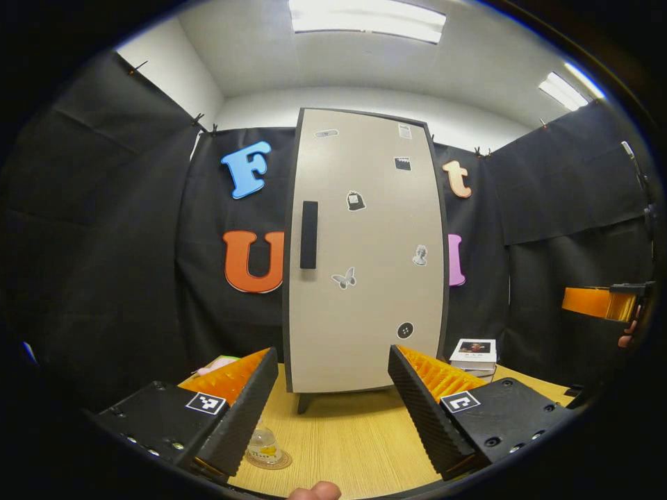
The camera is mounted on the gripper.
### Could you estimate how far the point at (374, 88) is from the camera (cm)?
136.5 cm

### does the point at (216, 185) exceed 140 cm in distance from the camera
No

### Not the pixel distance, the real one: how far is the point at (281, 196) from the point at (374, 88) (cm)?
143.5 cm

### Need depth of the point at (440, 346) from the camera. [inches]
17.4 in

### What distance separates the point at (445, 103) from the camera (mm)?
1218 mm

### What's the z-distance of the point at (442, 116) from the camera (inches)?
47.4 in

